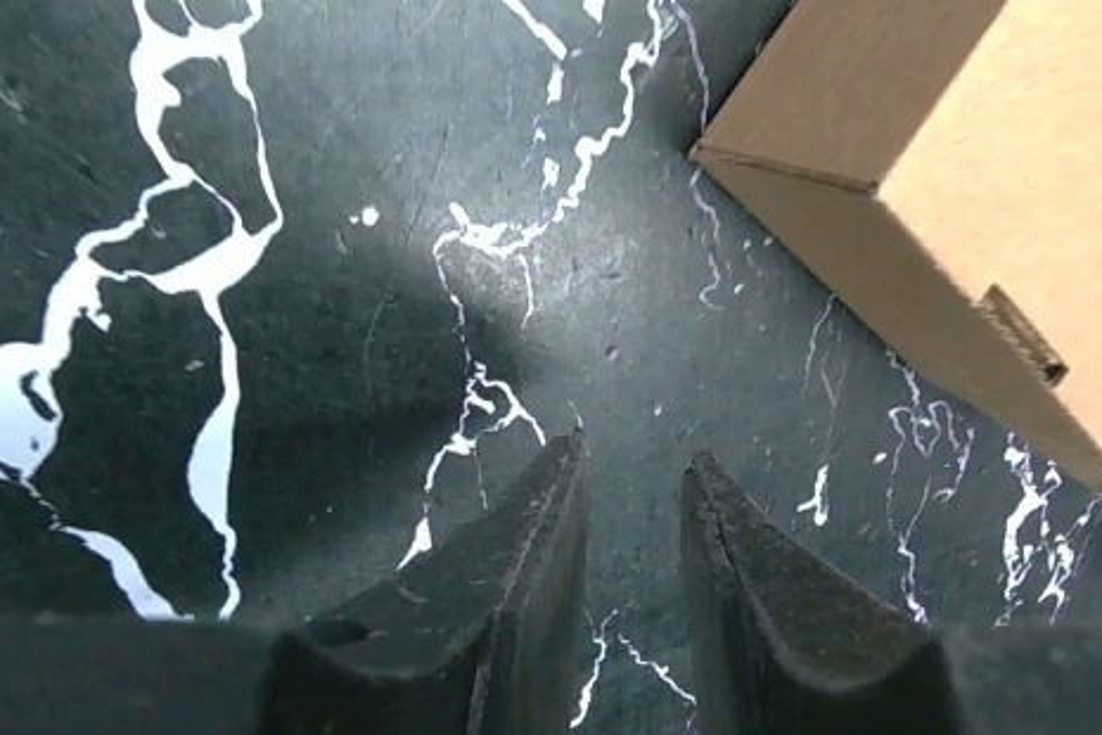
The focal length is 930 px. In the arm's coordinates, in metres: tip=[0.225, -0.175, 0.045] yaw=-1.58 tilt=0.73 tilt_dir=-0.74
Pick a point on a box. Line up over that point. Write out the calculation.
Box: pixel (1046, 105)
Going straight down, the gripper lands at: (546, 398)
Error right in the image ≈ 0.060 m
Error up in the image ≈ 0.056 m
Image right, in the arm's axes = (cos(yaw), sin(yaw)) = (cos(-1.58), sin(-1.58)) = (-0.009, -1.000)
Image up, in the arm's axes = (-sin(yaw), cos(yaw)) = (1.000, -0.009)
Move = error right * image right + error up * image up = 0.060 * (-0.009, -1.000) + 0.056 * (1.000, -0.009) = (0.055, -0.061) m
Goal = tip + move = (0.225, -0.175) + (0.055, -0.061) = (0.280, -0.236) m
Length of the move = sqrt(0.055^2 + (-0.061)^2) = 0.082 m
Lined up to begin with (within 0.02 m)? 0.082 >= 0.02, so no
